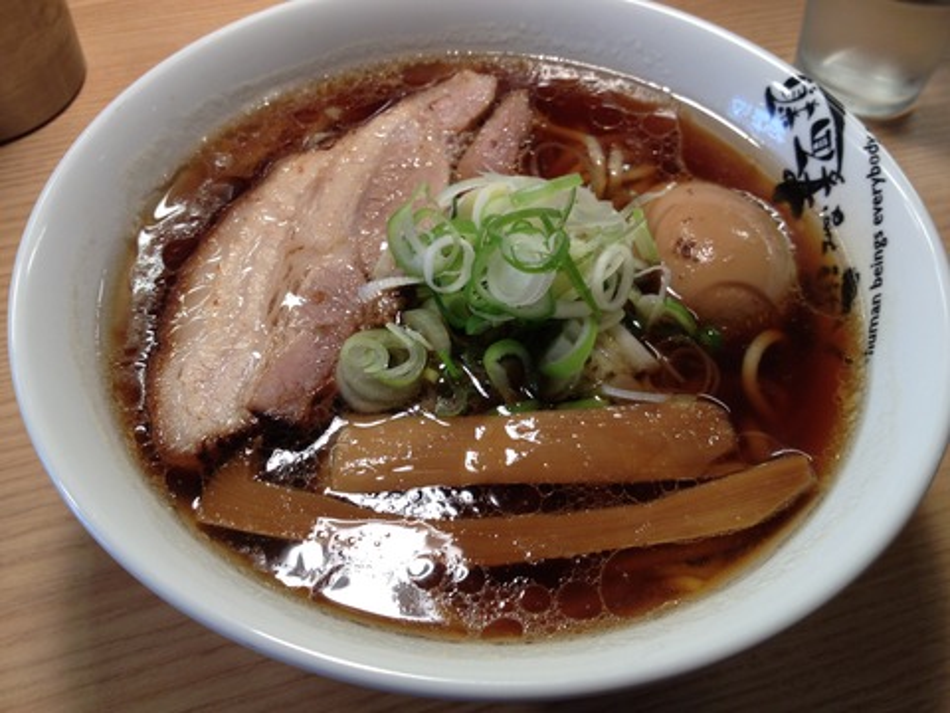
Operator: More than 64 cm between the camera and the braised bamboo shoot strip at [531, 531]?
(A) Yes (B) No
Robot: (B)
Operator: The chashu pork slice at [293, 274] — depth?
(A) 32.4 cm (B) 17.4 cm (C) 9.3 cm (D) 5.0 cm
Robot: (A)
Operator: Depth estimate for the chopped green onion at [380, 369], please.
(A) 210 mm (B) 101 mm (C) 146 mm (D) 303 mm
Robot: (D)
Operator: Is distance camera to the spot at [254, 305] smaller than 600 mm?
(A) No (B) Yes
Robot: (B)
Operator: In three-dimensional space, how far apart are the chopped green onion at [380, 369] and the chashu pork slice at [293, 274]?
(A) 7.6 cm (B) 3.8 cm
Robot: (B)
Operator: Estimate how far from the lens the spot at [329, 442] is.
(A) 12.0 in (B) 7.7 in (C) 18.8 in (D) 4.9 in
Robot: (A)
